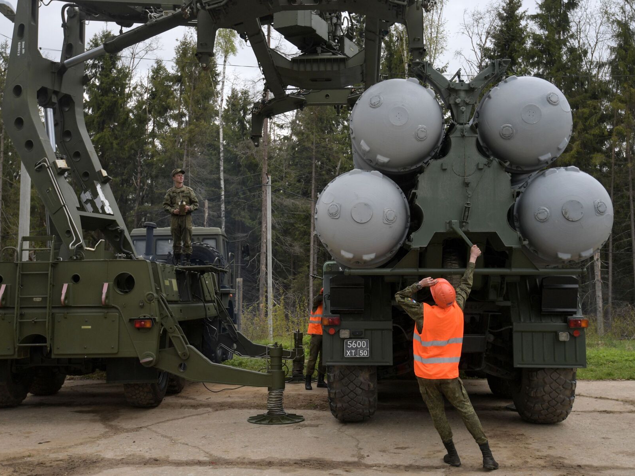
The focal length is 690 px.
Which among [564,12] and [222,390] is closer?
[222,390]

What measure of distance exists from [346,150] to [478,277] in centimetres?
2135

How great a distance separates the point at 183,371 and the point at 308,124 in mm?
21015

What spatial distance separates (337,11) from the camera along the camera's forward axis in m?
8.65

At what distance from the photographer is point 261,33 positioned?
30.0 ft

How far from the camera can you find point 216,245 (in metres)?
11.8

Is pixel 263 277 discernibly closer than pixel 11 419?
No

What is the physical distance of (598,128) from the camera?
86.1 ft

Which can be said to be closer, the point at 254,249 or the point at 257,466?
the point at 257,466

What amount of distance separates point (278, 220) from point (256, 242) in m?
2.25

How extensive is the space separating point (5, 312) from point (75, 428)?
144 cm

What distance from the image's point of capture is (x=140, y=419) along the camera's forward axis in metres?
7.80

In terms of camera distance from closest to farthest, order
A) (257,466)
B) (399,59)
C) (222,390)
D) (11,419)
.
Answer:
1. (257,466)
2. (11,419)
3. (222,390)
4. (399,59)

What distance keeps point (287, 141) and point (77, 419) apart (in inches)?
812

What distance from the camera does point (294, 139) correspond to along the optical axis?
28.3 m

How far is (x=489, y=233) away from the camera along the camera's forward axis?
6.58 m

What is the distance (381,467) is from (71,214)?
5277mm

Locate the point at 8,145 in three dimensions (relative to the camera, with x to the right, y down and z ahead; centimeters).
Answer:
(-1291, -387, 2906)

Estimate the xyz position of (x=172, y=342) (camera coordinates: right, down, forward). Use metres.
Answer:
(-1.55, 1.12, 7.43)

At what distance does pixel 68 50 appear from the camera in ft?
32.2

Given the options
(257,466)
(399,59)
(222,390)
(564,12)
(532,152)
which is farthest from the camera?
(564,12)

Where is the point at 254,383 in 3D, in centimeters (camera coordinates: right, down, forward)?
(-67, 155, 737)

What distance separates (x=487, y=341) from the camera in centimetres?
716
